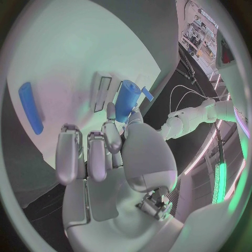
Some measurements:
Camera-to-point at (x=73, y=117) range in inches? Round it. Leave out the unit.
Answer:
4
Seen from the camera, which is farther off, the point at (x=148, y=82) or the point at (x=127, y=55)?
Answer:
point at (x=148, y=82)
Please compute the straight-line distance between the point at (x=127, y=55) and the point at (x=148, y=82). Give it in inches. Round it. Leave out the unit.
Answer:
6
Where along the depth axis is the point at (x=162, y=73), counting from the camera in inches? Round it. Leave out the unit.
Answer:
11
